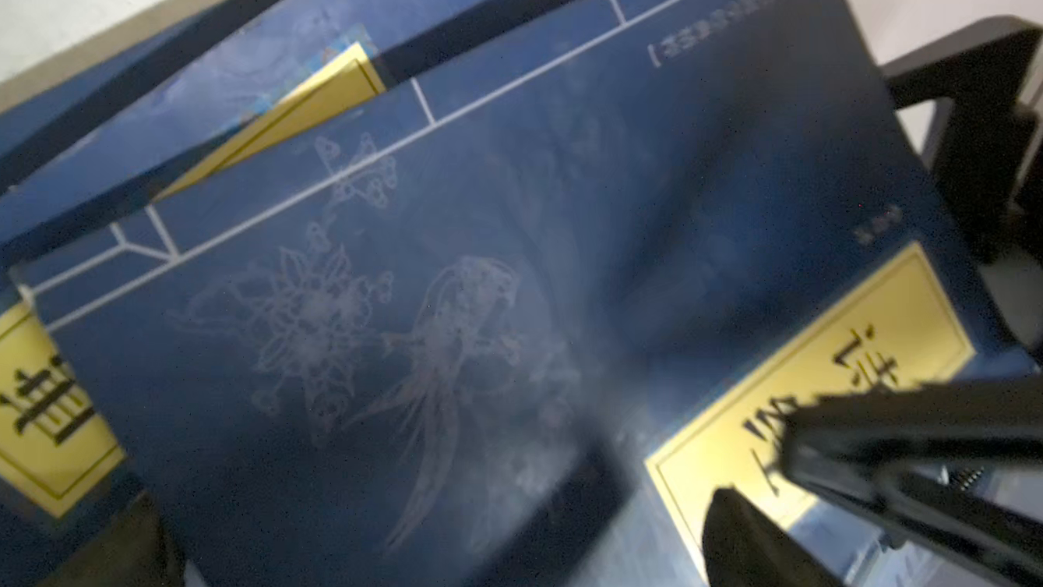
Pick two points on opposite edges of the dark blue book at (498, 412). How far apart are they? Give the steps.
Physical size ≈ 19.1 cm
Edge pixels: (197, 564), (936, 193)
Size in pixels = sqrt((936 - 197)^2 + (564 - 193)^2) = 827 px
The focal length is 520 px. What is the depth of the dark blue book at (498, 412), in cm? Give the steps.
Distance = focal length * physical size / size in pixels = 520 * 19.1 / 827 = 12.0 cm
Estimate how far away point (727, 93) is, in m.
0.121
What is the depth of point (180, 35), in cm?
10.5
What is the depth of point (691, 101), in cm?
12.0
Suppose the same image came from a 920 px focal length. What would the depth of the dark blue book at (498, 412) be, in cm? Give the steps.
Distance = focal length * physical size / size in pixels = 920 * 19.1 / 827 = 21.2 cm
